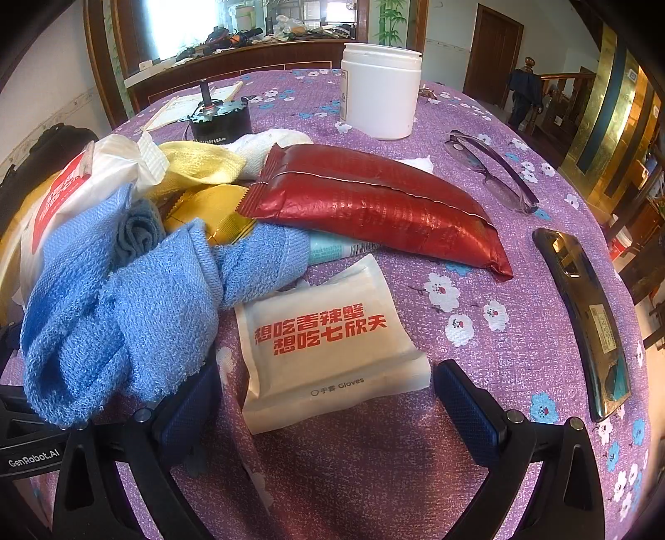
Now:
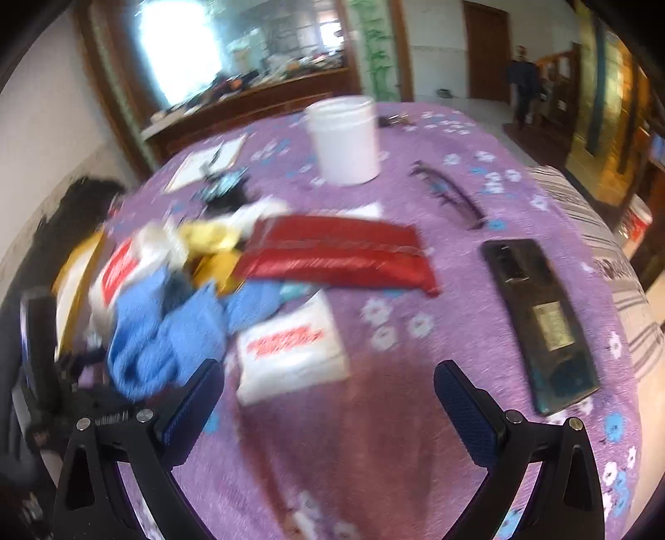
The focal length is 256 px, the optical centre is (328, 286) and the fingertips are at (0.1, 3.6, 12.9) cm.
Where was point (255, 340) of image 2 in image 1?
[271, 323]
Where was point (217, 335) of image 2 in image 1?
[205, 310]
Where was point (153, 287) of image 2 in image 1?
[102, 217]
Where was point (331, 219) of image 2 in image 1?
[379, 160]
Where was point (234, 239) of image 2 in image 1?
[234, 171]
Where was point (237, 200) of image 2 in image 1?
[236, 131]
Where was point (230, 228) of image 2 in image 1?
[228, 155]
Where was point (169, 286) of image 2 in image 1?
[128, 221]
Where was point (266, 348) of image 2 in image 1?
[292, 338]
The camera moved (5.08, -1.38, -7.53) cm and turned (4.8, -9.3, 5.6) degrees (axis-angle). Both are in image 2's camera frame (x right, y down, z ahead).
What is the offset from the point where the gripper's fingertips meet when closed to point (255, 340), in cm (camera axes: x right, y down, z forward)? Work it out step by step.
Same point in image 1: (271, 323)
Lens distortion: small
Corrected for the turn = (271, 323) rotated by (-4.8, 9.3, -5.6) degrees = (318, 348)
Disparity in x = 318 - 255 = 63 px
Pixels from centre = 318 - 328 = -10 px
Depth = (focal length * move right - pixels from centre * move ahead) / disparity = (256 * 5.08 - (-10) * (-7.53)) / 63 = (1300.48 - 75.3) / 63 = 1225.18 / 63 = 19.4 cm
Right of the camera: about -5.8 cm
Down from the camera: about 4.3 cm
Offset = (right, down, depth) - fingertips = (-5.8, 4.3, 19.4) - (0.1, 3.6, 12.9) = (-5.9, 0.7, 6.5) cm
Would closing now pinch that exact spot? no
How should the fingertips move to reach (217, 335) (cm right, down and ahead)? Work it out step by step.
Same point in image 1: (205, 310)
Lens distortion: too large to triangulate
Estimated depth: about 16.9 cm
Right of the camera: about -7.9 cm
Down from the camera: about 3.5 cm
Offset = (right, down, depth) - fingertips = (-7.9, 3.5, 16.9) - (0.1, 3.6, 12.9) = (-8.0, -0.1, 4.0) cm
Would closing now pinch that exact spot? no
